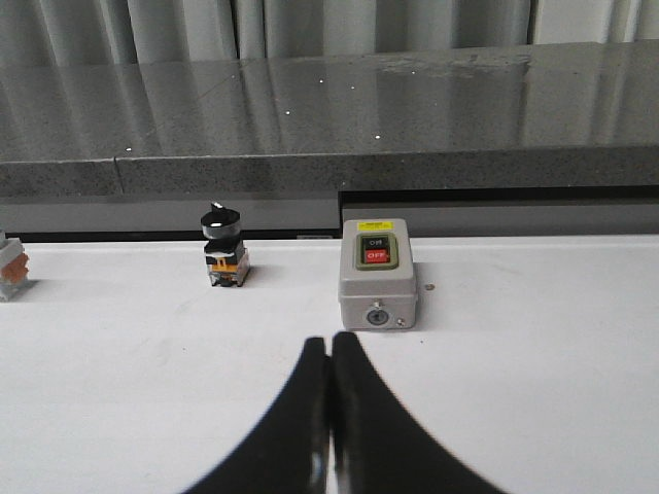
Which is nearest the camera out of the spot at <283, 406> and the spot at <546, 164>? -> The spot at <283, 406>.
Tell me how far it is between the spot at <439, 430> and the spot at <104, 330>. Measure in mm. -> 276 millimeters.
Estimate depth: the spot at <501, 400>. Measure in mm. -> 329 millimeters.
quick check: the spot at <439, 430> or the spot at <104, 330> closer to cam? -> The spot at <439, 430>.
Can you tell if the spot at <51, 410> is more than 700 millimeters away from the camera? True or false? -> False.
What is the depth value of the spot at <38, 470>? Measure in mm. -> 302 millimeters.
